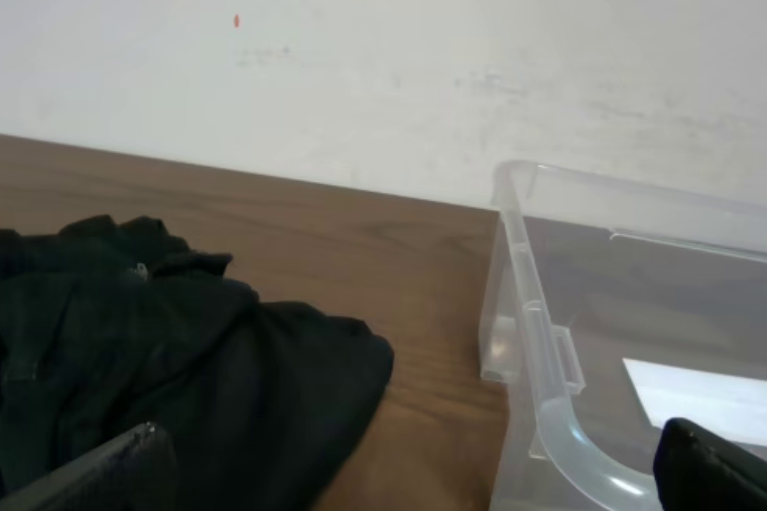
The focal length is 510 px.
Is the black cloth at 136,340 positioned on the right or on the left of the container at 700,307, as seen in the image?
Left
When the container at 700,307 is moved over to the black cloth at 136,340, does it end up farther from the camera or closer to it?
Closer
